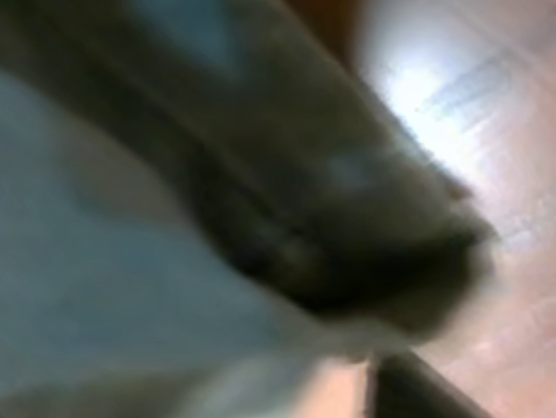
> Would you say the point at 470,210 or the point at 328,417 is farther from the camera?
the point at 328,417
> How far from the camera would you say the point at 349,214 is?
~9.0 centimeters
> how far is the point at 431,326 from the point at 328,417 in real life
~2.6 centimeters
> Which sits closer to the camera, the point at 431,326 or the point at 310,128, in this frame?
the point at 310,128
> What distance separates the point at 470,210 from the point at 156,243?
~4.4 centimeters
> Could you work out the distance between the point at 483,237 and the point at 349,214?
~2.0 centimeters
